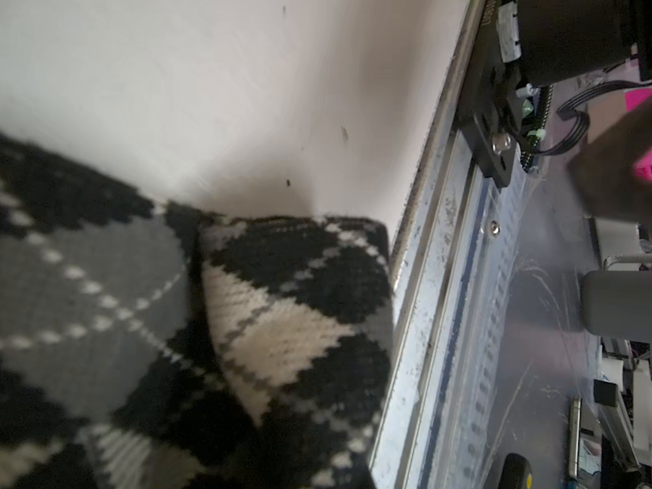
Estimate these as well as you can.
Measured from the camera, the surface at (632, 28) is 19 cm away.
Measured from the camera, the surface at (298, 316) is 7 cm away.
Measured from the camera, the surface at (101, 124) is 7 cm away.
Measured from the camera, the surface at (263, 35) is 10 cm away.
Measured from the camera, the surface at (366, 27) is 14 cm away.
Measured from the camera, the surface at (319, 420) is 6 cm away.
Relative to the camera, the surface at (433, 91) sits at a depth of 18 cm.
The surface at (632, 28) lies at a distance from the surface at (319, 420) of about 26 cm.
